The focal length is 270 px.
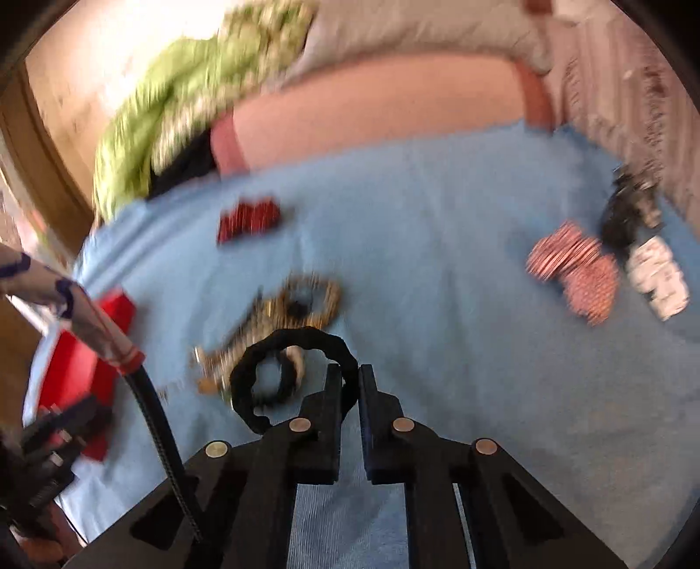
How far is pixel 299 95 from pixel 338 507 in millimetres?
623

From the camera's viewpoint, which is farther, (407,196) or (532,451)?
(407,196)

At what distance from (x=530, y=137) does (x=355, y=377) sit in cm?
55.7

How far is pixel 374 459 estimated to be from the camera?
0.212 feet

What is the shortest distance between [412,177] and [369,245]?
0.493 feet

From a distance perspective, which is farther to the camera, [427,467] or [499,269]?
[499,269]

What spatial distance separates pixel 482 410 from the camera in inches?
5.45

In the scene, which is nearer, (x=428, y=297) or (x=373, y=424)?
(x=373, y=424)

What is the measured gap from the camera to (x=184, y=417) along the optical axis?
0.590 feet

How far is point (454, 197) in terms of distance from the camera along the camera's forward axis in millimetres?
280

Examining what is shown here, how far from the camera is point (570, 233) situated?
0.166m

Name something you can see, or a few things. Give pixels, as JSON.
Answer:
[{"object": "black ring", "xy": [293, 377]}]

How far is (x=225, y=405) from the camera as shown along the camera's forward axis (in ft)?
0.596

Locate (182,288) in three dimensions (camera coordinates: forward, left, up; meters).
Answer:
(0.298, 0.209, 0.017)

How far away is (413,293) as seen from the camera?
20.9 centimetres

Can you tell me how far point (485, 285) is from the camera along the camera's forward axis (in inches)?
7.73

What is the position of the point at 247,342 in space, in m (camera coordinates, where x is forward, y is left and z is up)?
(0.211, 0.082, -0.034)

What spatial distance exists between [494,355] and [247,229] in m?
0.299
